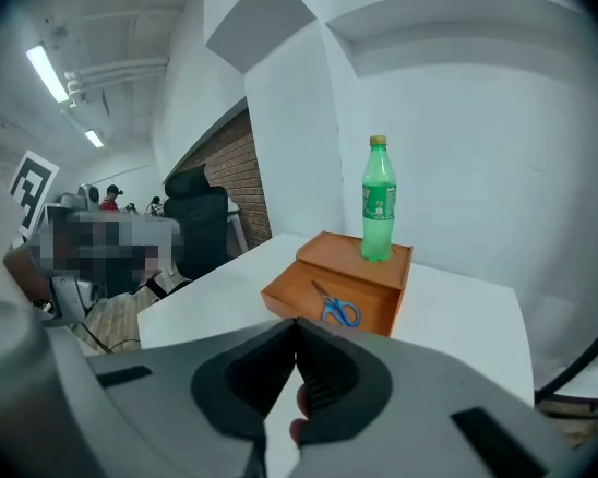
**Which is nearer to us in this shot, the surface at (x=322, y=153) or the box?**
The box.

